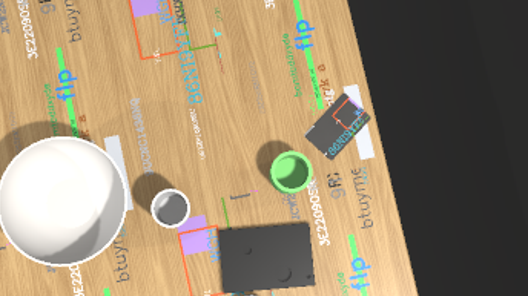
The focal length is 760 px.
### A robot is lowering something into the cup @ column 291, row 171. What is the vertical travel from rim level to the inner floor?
about 3.9 centimetres

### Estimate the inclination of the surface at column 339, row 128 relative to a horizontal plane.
about 0°

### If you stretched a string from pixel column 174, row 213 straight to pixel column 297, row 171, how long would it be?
about 18.3 centimetres

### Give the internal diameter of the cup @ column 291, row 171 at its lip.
about 4.6 centimetres

